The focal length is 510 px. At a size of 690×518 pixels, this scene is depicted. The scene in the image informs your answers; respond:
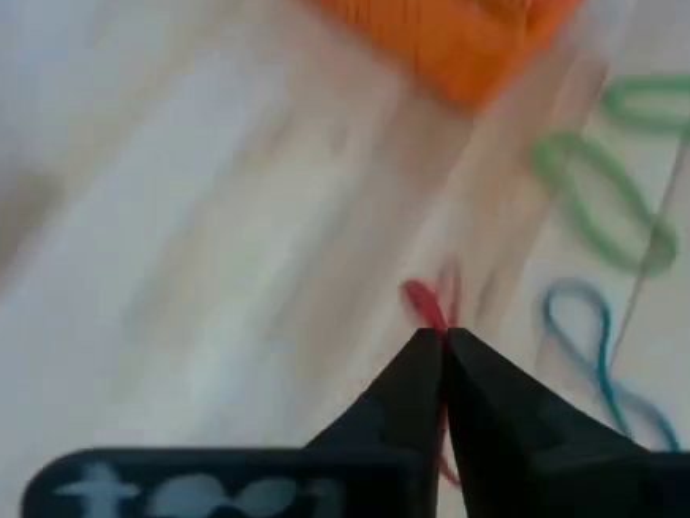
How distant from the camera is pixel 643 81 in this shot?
234 millimetres

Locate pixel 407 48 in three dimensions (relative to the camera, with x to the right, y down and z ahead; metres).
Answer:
(0.029, -0.096, 0.231)

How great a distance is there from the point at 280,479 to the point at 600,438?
4.3 cm

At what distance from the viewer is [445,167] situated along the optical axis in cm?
21.9

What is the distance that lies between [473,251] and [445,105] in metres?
0.07

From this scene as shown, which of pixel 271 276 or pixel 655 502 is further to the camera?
pixel 271 276

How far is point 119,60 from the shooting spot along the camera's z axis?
244mm

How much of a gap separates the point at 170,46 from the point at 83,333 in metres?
0.14

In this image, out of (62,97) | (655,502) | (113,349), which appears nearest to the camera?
(655,502)

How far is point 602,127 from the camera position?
22.5 centimetres

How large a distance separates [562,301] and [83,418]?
0.591 feet

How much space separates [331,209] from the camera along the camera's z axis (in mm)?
213

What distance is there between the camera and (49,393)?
0.19 meters

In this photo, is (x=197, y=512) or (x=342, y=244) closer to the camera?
(x=197, y=512)

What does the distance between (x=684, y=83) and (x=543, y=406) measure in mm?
241

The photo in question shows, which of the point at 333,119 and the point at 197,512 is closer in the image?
the point at 197,512

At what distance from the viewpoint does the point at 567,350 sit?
18.8 centimetres

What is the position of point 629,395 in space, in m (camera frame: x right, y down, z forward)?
(0.106, 0.051, 0.180)

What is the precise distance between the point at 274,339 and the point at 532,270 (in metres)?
0.10

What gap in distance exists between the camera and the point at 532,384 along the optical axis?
0.08 metres

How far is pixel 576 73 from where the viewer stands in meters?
0.24

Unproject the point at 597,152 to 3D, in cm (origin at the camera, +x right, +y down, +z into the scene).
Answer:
(11.4, -4.8, 22.0)

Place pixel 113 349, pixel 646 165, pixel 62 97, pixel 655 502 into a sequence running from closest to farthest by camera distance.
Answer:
1. pixel 655 502
2. pixel 113 349
3. pixel 646 165
4. pixel 62 97
